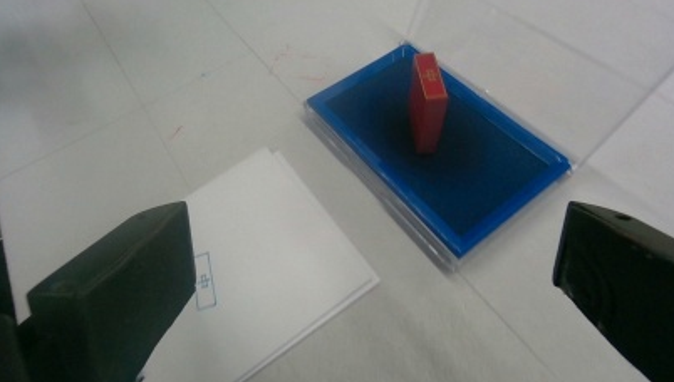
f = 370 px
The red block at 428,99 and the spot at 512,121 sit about 68 mm from each other.
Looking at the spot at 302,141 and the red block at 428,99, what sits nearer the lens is the red block at 428,99.
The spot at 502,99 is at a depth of 237 mm.
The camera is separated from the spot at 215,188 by 220 mm.
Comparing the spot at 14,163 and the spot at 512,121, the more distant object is the spot at 14,163.
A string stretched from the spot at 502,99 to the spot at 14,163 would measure 331 mm.
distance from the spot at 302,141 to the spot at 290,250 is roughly 75 mm
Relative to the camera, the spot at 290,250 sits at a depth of 195 mm.
